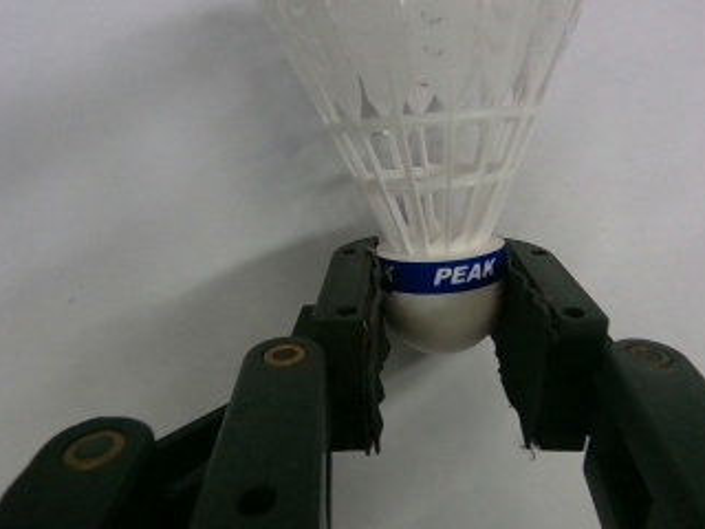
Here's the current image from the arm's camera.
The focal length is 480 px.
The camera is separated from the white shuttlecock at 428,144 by 6.8 centimetres.
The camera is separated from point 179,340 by 11.1 centimetres.
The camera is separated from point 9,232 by 10.9 centimetres.
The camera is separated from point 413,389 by 11.4 centimetres.
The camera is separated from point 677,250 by 11.8 centimetres.
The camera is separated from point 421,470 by 11.5 centimetres.
